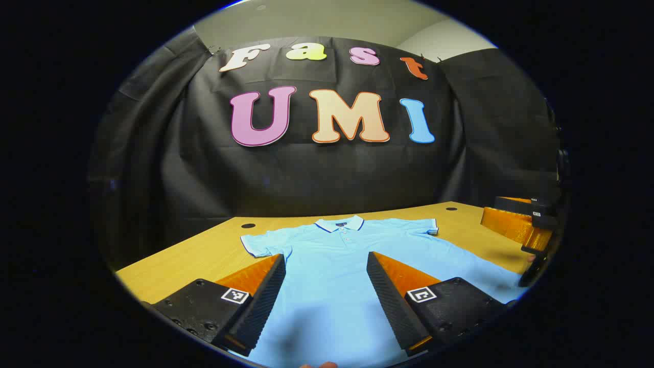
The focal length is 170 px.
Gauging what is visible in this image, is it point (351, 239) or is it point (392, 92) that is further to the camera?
point (392, 92)

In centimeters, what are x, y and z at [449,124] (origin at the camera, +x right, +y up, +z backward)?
(68.5, 39.9, -65.4)

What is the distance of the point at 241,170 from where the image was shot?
2.034 feet

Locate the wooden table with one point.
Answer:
(204, 255)

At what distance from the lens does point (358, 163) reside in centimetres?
64.9

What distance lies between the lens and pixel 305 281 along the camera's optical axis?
0.20m

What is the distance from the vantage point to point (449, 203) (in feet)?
1.94

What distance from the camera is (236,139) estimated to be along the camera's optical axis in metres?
0.60

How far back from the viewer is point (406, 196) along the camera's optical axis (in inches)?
26.42

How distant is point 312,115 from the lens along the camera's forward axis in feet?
2.04

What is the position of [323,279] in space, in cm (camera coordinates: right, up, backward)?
(-0.4, -15.6, -21.1)

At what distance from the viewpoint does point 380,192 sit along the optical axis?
2.175 feet

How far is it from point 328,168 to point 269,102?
0.44 m

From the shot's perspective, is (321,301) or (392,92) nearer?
(321,301)

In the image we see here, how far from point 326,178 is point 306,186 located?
0.09 metres

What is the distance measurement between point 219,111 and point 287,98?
1.127 feet

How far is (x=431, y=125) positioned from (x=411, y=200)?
448mm

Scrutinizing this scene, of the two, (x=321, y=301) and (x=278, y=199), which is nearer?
(x=321, y=301)
